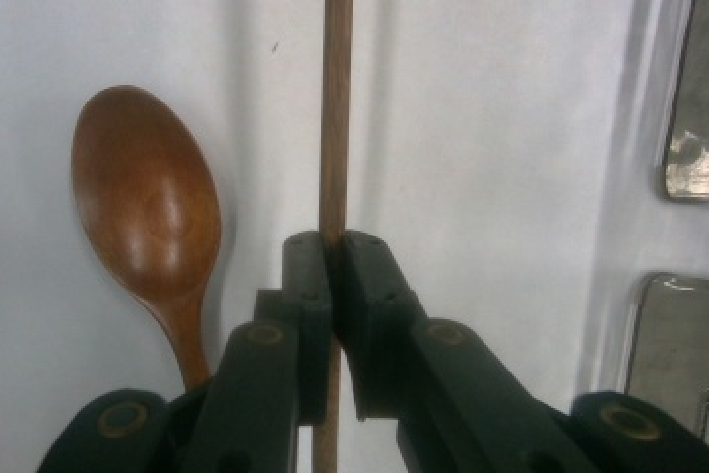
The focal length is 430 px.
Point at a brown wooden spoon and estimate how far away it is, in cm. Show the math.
Location: (146, 215)
Opposite edges: (102, 261), (218, 203)
Size in pixels = √((218 - 102)² + (261 - 203)²) = 130 px
Physical size ≈ 4.0 cm
Depth = focal length · physical size / size in pixels = 430 · 4.0 / 130 = 13.2 cm
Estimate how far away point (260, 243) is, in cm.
15.1
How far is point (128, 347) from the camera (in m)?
0.147
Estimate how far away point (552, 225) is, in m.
0.169
